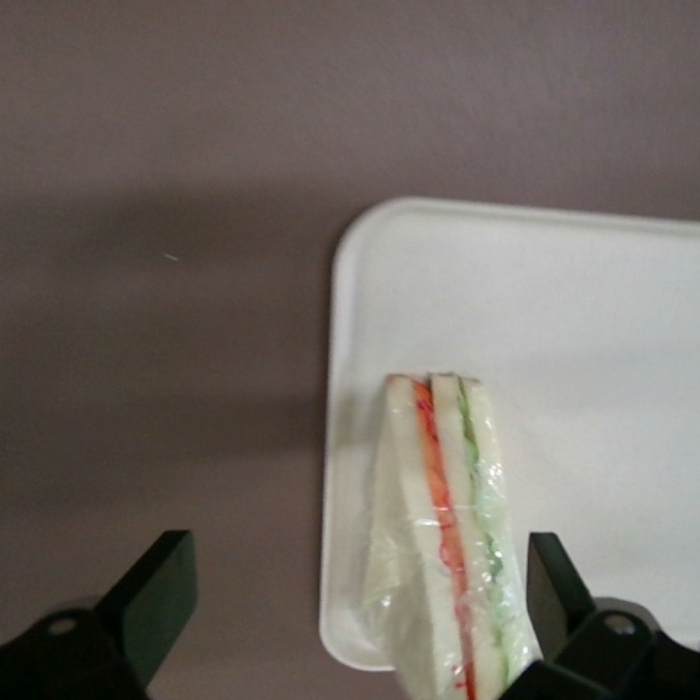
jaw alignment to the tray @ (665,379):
Right: 5.8 in; up: 0.7 in
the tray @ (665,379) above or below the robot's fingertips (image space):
Above
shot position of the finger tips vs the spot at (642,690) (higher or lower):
Higher
